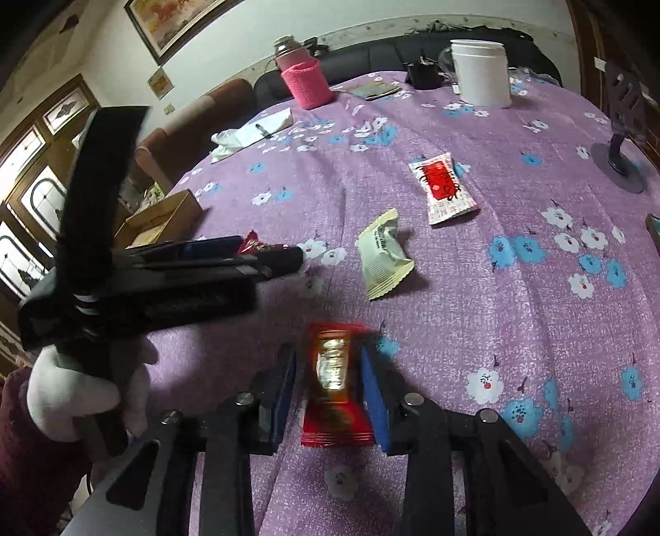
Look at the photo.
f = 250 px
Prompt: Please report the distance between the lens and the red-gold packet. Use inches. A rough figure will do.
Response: 4

